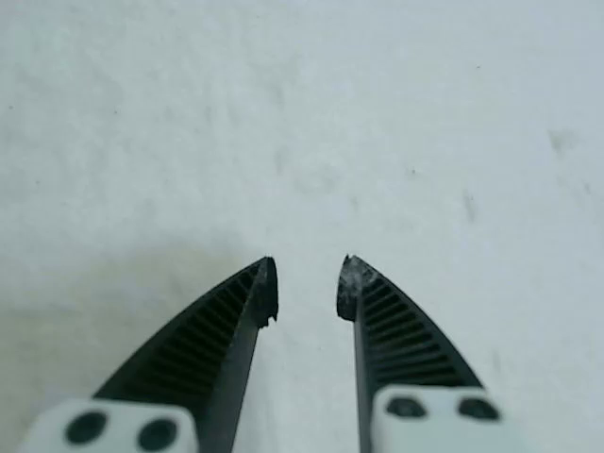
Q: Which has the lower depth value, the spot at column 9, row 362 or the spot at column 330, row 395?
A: spot at column 9, row 362
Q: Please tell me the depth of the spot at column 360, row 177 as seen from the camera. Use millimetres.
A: 198
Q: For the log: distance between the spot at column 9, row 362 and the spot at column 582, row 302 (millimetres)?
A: 260
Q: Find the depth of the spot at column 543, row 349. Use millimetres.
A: 213
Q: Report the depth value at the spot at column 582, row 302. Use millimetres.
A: 229
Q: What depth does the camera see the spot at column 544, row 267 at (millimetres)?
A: 226
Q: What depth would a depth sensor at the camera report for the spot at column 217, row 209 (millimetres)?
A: 172
